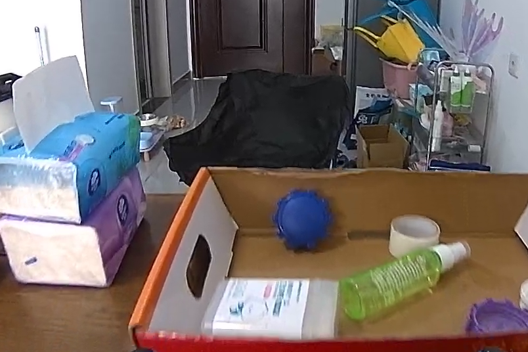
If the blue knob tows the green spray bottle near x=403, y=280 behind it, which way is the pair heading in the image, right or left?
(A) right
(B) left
B
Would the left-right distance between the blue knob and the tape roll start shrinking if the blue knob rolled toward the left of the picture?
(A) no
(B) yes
A
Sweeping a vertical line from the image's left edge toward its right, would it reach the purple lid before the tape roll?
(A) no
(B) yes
A
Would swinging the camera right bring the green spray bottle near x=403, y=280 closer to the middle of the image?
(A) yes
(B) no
A
